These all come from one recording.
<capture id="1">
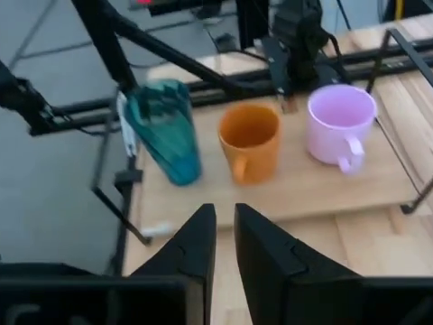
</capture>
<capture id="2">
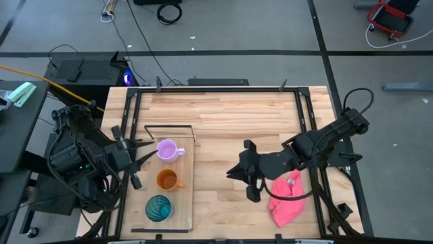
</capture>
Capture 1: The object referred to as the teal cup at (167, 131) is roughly 0.15 metres long.
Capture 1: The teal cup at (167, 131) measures 0.08 metres across.
